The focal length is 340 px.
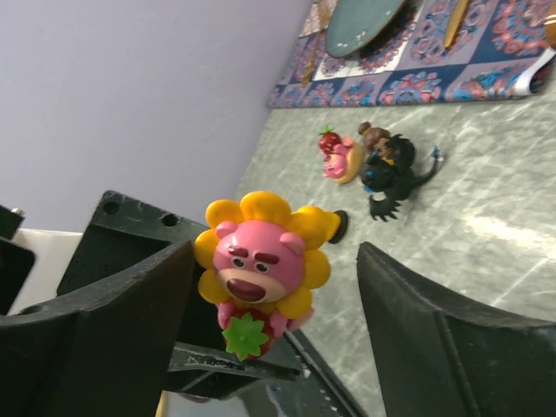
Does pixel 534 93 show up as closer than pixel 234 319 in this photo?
No

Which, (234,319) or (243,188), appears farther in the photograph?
(243,188)

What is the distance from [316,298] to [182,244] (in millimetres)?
324

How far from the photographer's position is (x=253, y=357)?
0.443ft

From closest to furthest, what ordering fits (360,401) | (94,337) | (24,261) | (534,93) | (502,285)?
1. (94,337)
2. (24,261)
3. (502,285)
4. (534,93)
5. (360,401)

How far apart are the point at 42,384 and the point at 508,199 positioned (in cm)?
31.8

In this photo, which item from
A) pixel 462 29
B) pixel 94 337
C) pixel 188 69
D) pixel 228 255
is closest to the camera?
pixel 94 337

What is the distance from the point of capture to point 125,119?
2.316 ft

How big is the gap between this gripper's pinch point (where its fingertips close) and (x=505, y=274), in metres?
0.212

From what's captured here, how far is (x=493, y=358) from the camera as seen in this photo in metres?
0.051

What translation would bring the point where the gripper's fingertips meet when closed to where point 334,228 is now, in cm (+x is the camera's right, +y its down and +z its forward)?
(6.8, 0.9, 28.7)

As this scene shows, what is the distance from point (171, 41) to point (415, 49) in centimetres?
50.8

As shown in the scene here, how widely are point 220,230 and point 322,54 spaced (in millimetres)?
621

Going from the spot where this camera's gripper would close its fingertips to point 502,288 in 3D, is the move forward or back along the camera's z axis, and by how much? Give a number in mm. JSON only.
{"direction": "forward", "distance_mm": 110}

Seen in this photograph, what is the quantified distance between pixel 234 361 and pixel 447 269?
232mm

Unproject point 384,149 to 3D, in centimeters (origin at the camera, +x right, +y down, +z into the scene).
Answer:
(10.6, -6.0, 36.2)

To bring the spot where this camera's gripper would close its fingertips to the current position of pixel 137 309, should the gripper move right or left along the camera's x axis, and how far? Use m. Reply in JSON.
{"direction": "left", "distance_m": 0.037}

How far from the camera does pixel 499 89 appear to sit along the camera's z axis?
0.988 ft

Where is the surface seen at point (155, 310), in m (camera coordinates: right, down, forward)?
(-0.042, 0.034, 0.110)

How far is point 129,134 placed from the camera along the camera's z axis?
28.18 inches

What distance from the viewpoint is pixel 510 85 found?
29.2 centimetres

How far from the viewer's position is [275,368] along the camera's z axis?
5.37 inches

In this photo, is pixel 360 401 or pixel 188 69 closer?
pixel 360 401

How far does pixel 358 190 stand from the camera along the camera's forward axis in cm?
44.2

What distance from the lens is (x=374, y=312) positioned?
4.64 inches

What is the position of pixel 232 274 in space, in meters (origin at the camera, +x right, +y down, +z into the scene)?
(-0.020, 0.026, 0.130)

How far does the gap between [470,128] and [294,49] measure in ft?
1.883
